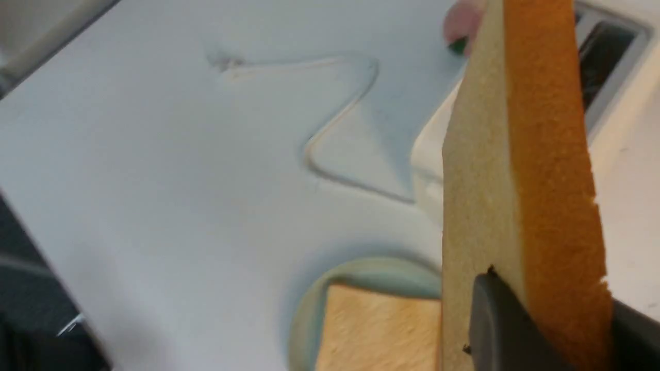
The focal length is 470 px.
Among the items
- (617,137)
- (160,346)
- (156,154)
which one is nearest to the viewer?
(617,137)

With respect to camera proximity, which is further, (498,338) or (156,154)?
(156,154)

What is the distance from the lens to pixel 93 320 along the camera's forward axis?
575mm

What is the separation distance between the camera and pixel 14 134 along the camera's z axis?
29.50 inches

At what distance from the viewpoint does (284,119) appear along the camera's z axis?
2.038 feet

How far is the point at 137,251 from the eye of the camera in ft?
1.962

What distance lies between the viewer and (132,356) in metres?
0.543

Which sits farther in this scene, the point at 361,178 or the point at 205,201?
the point at 205,201

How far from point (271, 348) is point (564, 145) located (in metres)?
0.466

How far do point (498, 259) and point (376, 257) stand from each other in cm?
40.8

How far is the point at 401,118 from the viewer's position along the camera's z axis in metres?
0.575

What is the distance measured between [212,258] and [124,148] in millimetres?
238

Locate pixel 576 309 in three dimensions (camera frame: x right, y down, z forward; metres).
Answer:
(0.045, 0.022, 0.089)

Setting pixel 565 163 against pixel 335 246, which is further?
pixel 335 246

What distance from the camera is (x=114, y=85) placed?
731 mm

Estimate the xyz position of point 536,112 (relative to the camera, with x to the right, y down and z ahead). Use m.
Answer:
(0.038, -0.016, 0.090)

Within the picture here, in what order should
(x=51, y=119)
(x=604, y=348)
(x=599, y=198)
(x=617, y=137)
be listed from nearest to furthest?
1. (x=604, y=348)
2. (x=617, y=137)
3. (x=599, y=198)
4. (x=51, y=119)

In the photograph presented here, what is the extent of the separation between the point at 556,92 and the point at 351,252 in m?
0.441

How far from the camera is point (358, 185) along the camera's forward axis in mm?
554

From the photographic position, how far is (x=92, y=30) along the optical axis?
0.800 m

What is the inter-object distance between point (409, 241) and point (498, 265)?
40.9cm

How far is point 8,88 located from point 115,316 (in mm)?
492

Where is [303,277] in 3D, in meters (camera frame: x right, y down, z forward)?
(-0.041, 0.095, 0.525)
